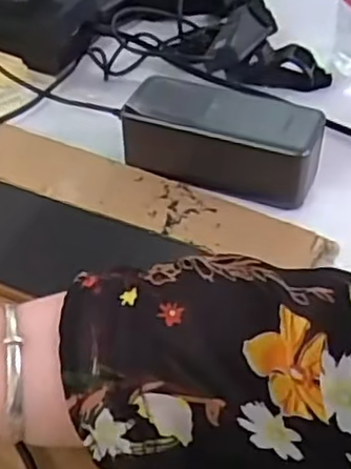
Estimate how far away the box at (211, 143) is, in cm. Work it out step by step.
Endpoints: (120, 112), (318, 166)
Real size ≈ 13.8 cm
Apparent size = √((318 - 120)² + (166 - 112)²) = 205 px
Focal length ≈ 690 px
Distance from the camera = focal length × real size / apparent size = 690 × 13.8 / 205 = 46.4 cm
